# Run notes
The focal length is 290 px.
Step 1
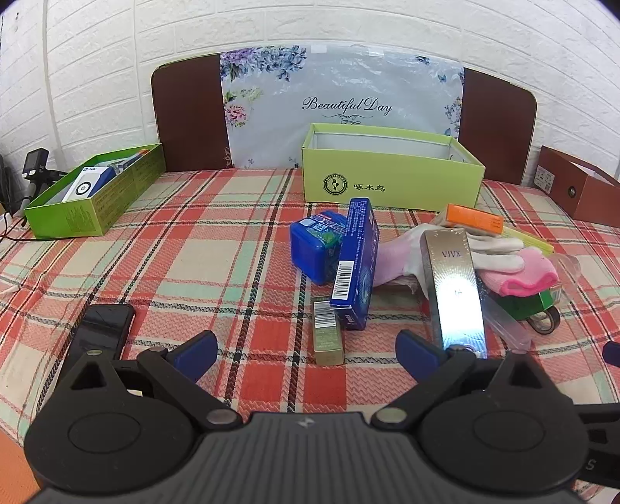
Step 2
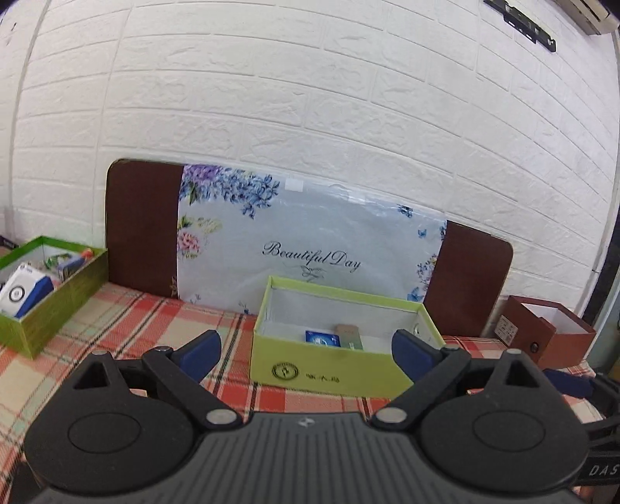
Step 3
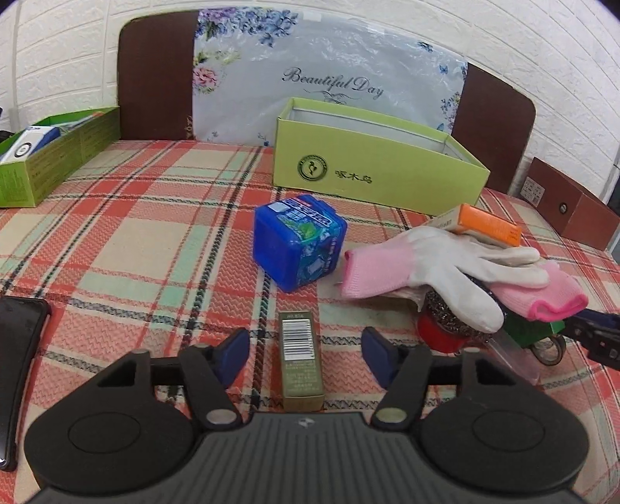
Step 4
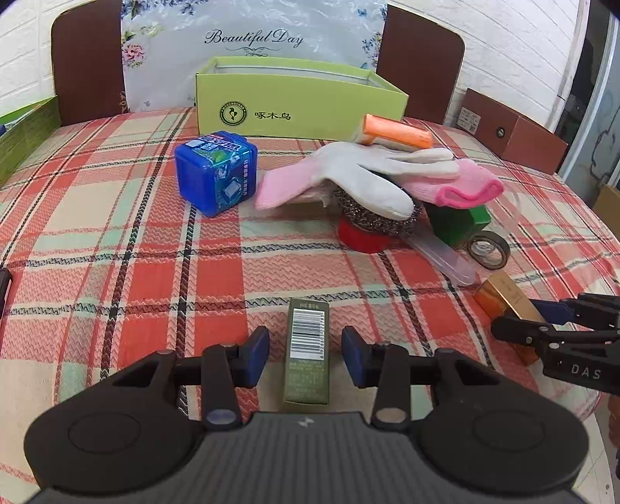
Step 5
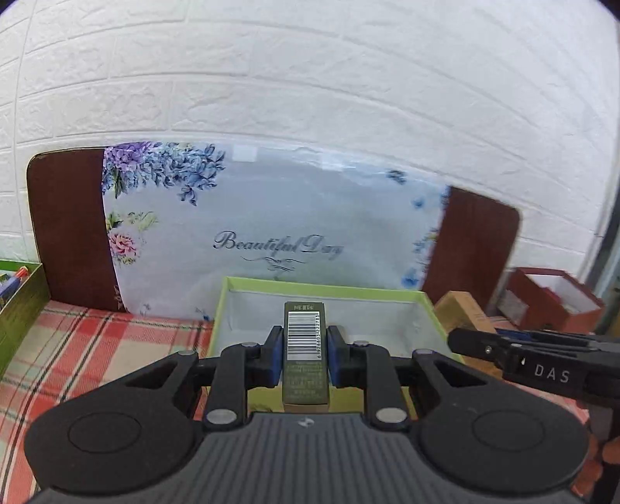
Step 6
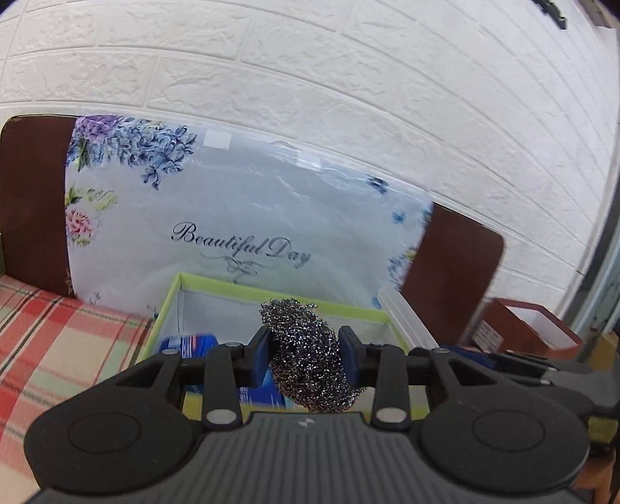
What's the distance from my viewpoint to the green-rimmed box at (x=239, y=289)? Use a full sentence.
Looking through the camera, the green-rimmed box at (x=239, y=289) is about 12.9 in away.

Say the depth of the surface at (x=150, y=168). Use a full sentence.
The range from the camera to the surface at (x=150, y=168) is 11.0 in.

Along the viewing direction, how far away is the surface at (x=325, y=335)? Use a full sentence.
The surface at (x=325, y=335) lies at roughly 5.5 in from the camera.

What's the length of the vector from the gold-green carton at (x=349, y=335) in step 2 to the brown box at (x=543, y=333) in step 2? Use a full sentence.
Taking depth into account, the gold-green carton at (x=349, y=335) in step 2 and the brown box at (x=543, y=333) in step 2 are 17.2 in apart.

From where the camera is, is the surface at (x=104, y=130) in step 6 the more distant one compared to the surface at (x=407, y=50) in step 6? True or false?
False.

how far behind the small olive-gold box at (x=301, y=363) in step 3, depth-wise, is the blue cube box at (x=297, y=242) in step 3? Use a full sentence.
The extra depth of the blue cube box at (x=297, y=242) in step 3 over the small olive-gold box at (x=301, y=363) in step 3 is 1.6 in.

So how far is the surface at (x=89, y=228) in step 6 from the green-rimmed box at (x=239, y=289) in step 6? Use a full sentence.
The vector from the surface at (x=89, y=228) in step 6 to the green-rimmed box at (x=239, y=289) in step 6 has a length of 8.4 in.

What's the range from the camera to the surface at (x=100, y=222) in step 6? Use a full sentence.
The camera is separated from the surface at (x=100, y=222) in step 6 by 11.3 in.

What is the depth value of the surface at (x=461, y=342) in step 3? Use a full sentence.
The depth of the surface at (x=461, y=342) in step 3 is 7.6 in.

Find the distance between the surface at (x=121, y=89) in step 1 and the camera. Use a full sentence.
The range from the camera to the surface at (x=121, y=89) in step 1 is 18.9 in.

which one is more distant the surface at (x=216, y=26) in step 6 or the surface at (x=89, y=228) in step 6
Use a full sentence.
Between the surface at (x=89, y=228) in step 6 and the surface at (x=216, y=26) in step 6, the one that lies farther from the camera is the surface at (x=89, y=228) in step 6.

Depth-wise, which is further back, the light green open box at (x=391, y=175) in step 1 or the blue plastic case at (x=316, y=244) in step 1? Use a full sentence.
Checking the light green open box at (x=391, y=175) in step 1 against the blue plastic case at (x=316, y=244) in step 1, the farther from the camera turns out to be the light green open box.

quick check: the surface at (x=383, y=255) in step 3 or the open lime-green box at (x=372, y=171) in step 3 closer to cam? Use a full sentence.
Of the surface at (x=383, y=255) in step 3 and the open lime-green box at (x=372, y=171) in step 3, the camera is closer to the surface at (x=383, y=255) in step 3.

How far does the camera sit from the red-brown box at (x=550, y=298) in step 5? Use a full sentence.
Looking through the camera, the red-brown box at (x=550, y=298) in step 5 is about 15.8 in away.

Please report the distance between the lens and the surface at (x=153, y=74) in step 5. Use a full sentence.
The distance from the camera to the surface at (x=153, y=74) in step 5 is 10.6 in.

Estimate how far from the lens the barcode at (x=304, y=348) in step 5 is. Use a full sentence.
The barcode at (x=304, y=348) in step 5 lies at roughly 5.1 in from the camera.

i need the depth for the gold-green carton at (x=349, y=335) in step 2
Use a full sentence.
The depth of the gold-green carton at (x=349, y=335) in step 2 is 18.9 in.

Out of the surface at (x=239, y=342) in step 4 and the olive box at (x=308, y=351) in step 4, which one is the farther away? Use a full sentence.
Of the surface at (x=239, y=342) in step 4 and the olive box at (x=308, y=351) in step 4, the more remote from the camera is the surface at (x=239, y=342) in step 4.

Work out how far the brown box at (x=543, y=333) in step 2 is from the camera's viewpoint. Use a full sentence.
Relative to the camera, the brown box at (x=543, y=333) in step 2 sits at a depth of 17.6 in.

